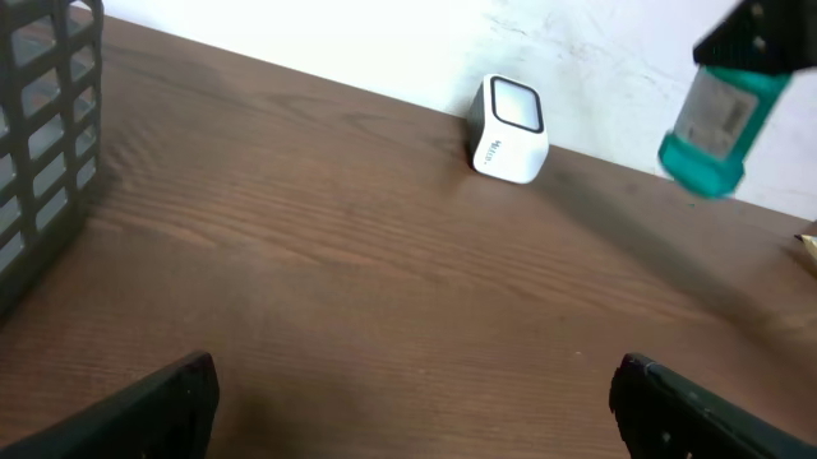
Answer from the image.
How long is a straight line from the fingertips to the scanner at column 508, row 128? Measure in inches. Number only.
17.0
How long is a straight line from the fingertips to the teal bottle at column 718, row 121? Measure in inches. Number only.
14.1
